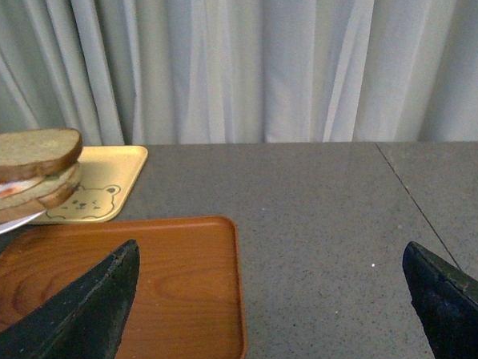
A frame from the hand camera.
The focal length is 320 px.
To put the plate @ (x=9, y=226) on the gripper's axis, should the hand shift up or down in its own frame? Down.
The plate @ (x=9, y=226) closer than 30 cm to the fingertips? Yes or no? No.
